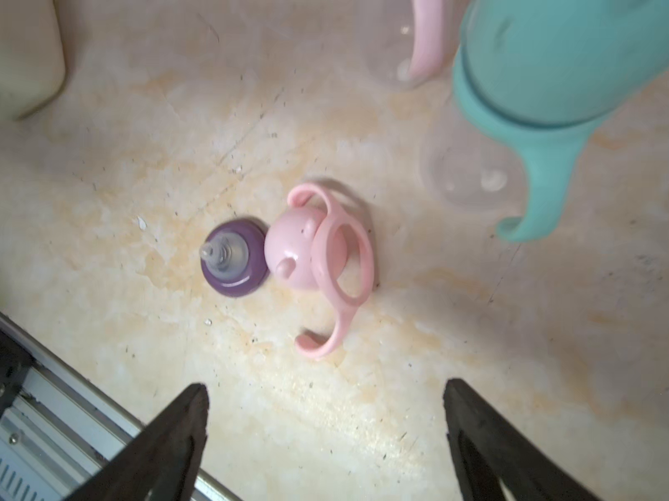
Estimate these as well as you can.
Q: Depth of the point at (104, 25) from the viewer? Answer in cm.
A: 33.6
Q: depth of the point at (636, 136)
Answer in cm.
A: 22.6
Q: Can you tell how far the point at (63, 251) is from the camera? Answer in cm.
A: 30.3
Q: what depth is the point at (563, 187) at
Answer in cm.
A: 13.0
Q: how far apart the point at (104, 25) and the point at (63, 251)
Answer in cm.
A: 26.7
Q: How distant is the point at (412, 113) from the point at (636, 136)? Answer in cm.
A: 16.9
Q: Compute the depth of the point at (290, 184) in camera coordinates. Answer in cm.
A: 26.8
